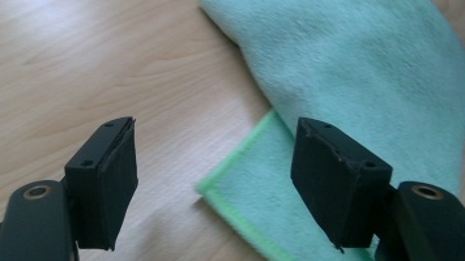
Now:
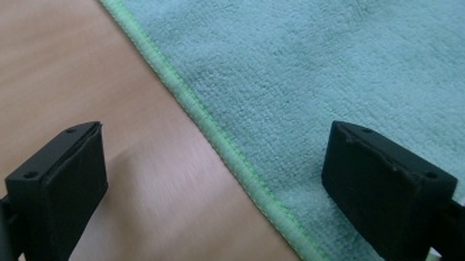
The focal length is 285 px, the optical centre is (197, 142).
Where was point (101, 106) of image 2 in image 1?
hidden
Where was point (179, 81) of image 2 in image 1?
hidden
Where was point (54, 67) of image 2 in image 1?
out of view
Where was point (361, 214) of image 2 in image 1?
on the gripper
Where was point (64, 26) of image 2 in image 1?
[1, 172]
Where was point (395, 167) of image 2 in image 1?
on the gripper
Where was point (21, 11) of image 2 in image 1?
out of view
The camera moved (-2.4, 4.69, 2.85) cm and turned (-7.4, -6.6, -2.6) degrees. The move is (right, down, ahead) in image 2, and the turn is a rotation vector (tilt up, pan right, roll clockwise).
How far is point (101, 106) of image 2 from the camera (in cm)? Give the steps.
Match in image 1: hidden, so can't triangulate
Estimated depth: about 11.8 cm
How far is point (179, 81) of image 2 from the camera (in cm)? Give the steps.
Match in image 1: hidden, so can't triangulate
Estimated depth: about 12.1 cm
